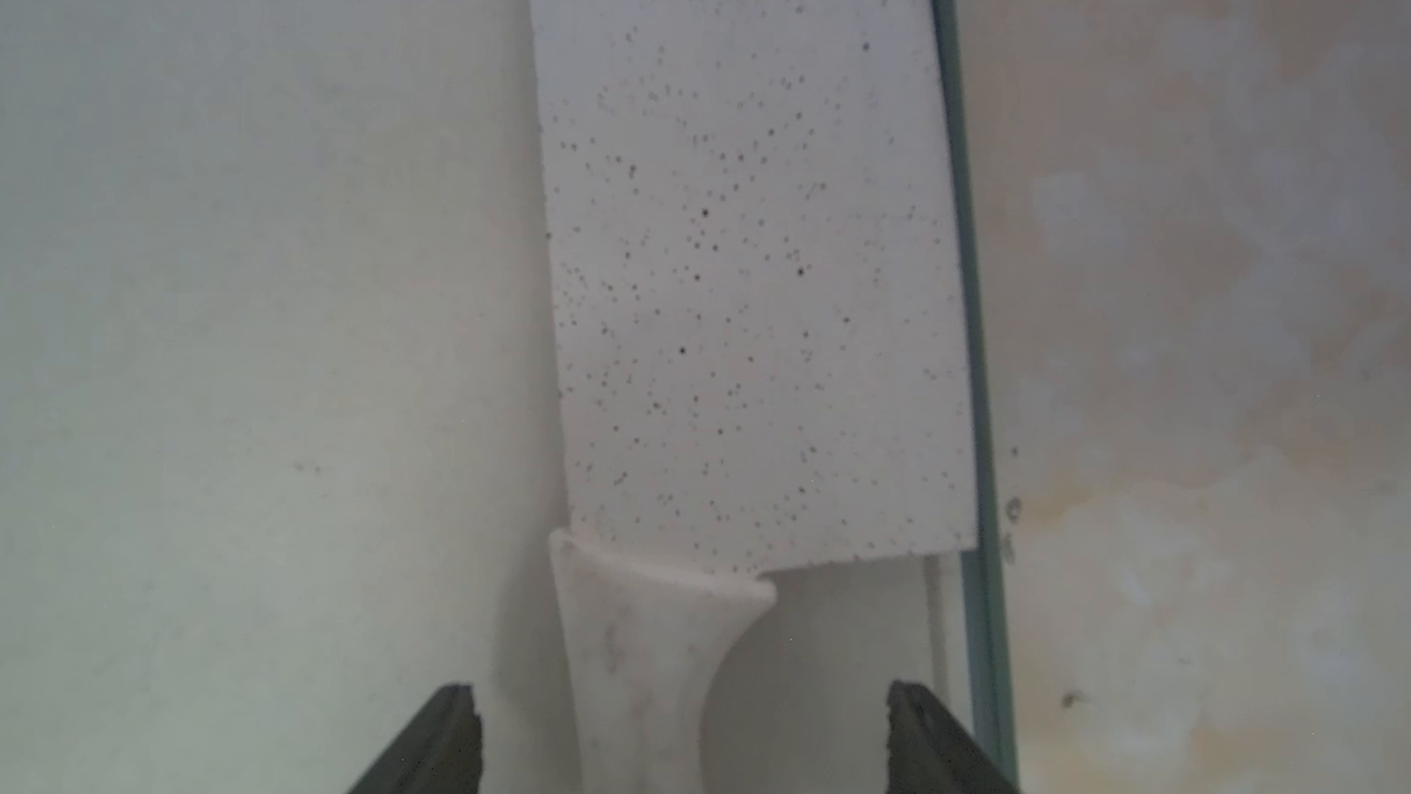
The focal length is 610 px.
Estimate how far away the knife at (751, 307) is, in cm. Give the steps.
True span ≈ 6.9 cm
Edges: (553, 318), (961, 297)
Apparent span = √((961 − 553)² + (318 − 297)²) = 409 px
Depth = focal length × true span / apparent span = 610 × 6.9 / 409 = 10.3 cm
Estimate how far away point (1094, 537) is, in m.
0.109
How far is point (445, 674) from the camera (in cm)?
10.6
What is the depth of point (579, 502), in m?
0.100
